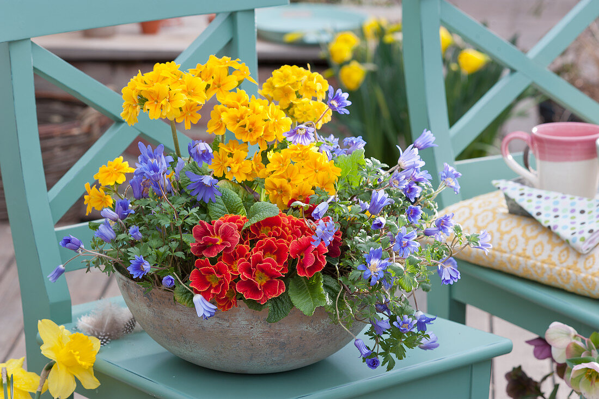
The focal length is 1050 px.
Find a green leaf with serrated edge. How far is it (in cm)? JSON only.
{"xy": [307, 293], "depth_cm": 109.3}
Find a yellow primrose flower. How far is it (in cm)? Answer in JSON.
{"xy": [113, 172], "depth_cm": 119.2}
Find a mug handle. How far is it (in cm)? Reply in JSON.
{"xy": [513, 162], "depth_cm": 162.5}
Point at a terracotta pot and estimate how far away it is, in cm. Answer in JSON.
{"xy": [234, 334], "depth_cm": 112.7}
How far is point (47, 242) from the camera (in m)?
1.386
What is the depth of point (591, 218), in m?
1.434
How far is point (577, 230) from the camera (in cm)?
142.5
